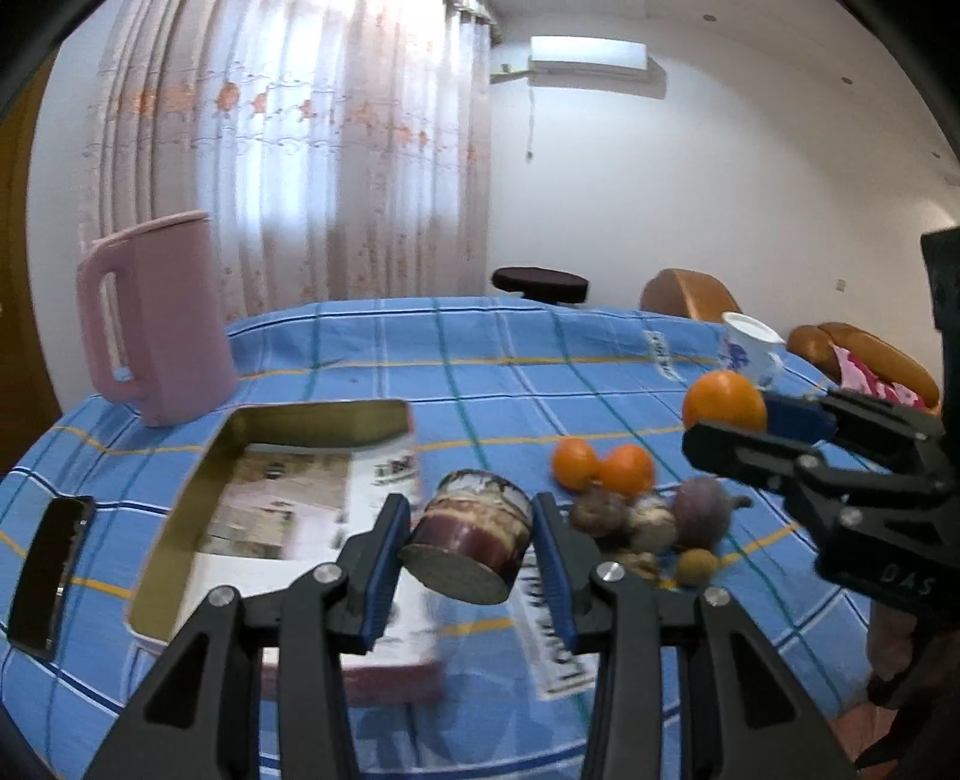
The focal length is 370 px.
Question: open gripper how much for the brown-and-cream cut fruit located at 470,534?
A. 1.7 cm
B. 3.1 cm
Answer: B

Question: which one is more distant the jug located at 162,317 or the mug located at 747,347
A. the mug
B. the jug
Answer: A

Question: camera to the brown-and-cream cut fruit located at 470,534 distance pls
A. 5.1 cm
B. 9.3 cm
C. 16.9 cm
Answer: B

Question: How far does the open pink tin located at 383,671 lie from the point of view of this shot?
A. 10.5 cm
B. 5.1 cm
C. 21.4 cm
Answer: A

